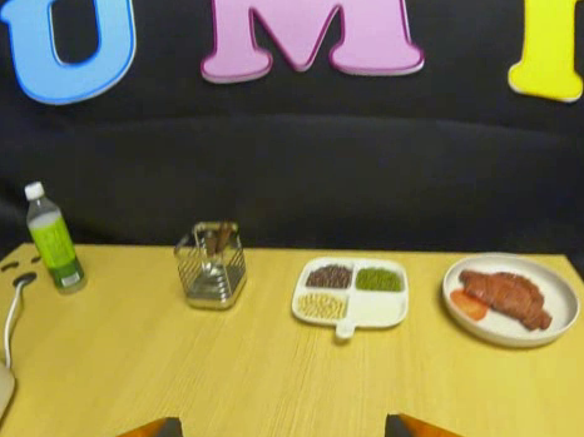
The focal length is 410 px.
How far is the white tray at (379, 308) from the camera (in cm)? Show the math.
Actual span ≈ 16.0 cm
Opposite edges: (292, 297), (408, 300)
Span in pixels = √((408 − 292)² + (300 − 297)²) = 116 px
Distance from the camera = focal length × actual span ÷ span in pixels = 410 × 16.0 ÷ 116 = 56.6 cm
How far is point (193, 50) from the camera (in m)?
0.58
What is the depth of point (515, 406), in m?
0.37
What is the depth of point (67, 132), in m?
0.69
